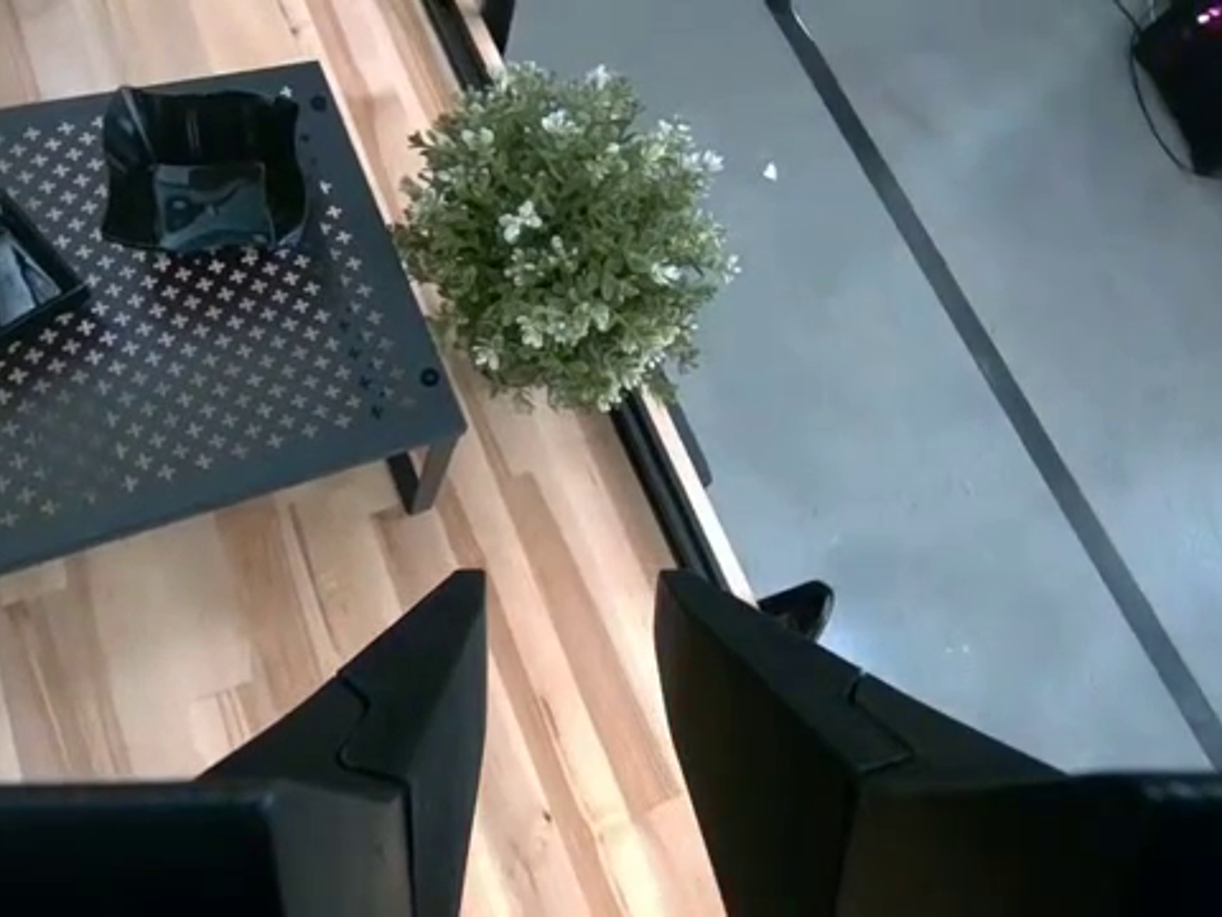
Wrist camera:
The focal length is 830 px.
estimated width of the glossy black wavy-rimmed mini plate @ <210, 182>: 9 cm
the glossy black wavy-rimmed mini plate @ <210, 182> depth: 41 cm
